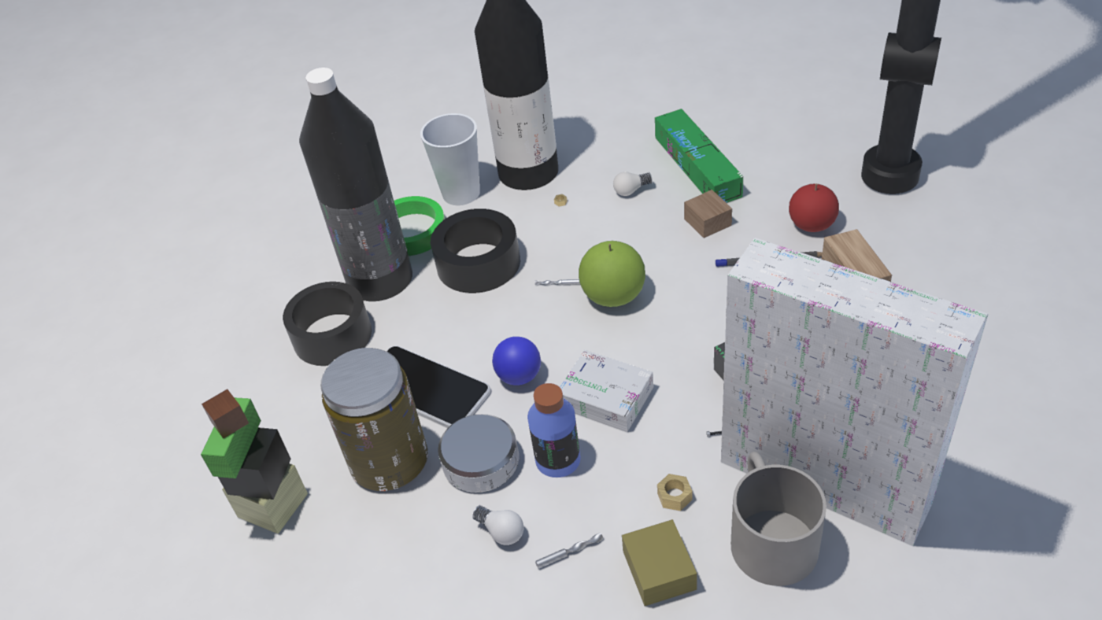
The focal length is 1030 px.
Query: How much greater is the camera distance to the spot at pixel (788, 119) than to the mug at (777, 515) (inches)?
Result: The spot at pixel (788, 119) sits 18.5 inches further back.
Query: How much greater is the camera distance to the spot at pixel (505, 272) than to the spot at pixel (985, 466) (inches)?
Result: The spot at pixel (505, 272) sits 9.9 inches further back.
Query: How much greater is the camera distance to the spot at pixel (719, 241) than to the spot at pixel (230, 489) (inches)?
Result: The spot at pixel (719, 241) sits 11.3 inches further back.
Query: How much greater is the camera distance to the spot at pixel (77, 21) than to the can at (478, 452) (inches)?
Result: The spot at pixel (77, 21) sits 33.1 inches further back.
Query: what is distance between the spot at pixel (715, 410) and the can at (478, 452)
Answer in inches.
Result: Around 10.6 inches, point to point.
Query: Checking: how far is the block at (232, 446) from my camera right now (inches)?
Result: It's about 39.5 inches away.
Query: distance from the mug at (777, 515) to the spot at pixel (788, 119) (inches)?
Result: approx 27.1 inches
